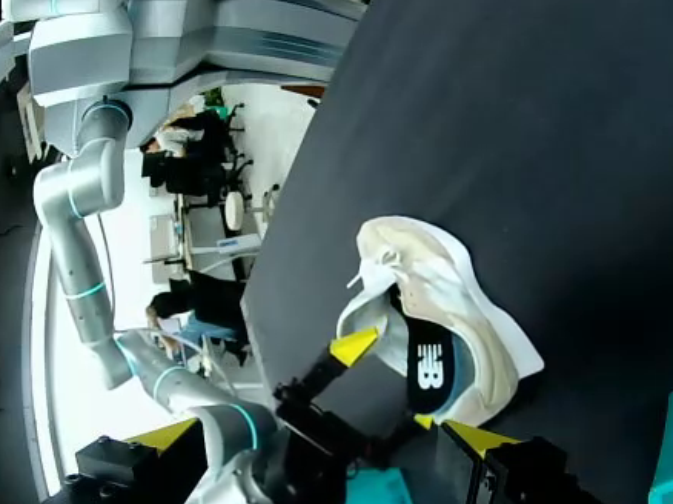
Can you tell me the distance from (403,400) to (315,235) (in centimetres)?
35.8

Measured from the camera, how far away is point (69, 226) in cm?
44.9

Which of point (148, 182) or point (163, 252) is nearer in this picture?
point (163, 252)

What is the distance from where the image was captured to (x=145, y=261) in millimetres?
3221

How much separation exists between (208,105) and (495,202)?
16.935ft

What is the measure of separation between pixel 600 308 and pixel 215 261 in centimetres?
348.5

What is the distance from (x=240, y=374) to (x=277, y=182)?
194.6 centimetres

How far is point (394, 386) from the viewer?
0.46 m

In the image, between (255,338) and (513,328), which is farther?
(255,338)

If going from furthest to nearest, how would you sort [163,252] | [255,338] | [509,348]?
[163,252] > [255,338] > [509,348]

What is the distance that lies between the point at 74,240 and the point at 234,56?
574 millimetres

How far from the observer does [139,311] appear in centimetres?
301.0

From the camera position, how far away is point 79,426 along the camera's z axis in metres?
2.03

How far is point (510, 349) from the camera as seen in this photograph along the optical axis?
0.916 ft

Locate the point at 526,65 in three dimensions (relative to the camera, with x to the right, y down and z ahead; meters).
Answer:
(0.195, -0.203, 0.254)

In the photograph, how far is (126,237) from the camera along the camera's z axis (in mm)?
3418

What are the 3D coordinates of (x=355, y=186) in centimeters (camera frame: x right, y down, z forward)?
(3.2, -10.7, 52.5)

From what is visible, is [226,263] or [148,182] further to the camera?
[148,182]

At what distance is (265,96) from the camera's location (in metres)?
3.05

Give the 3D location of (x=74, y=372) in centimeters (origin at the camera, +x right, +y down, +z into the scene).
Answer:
(-262.1, 108.7, 228.9)

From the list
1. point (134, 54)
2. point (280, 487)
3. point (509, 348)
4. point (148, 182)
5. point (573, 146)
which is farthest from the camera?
point (148, 182)

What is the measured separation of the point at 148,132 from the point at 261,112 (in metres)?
2.69

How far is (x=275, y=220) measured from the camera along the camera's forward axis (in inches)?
32.71
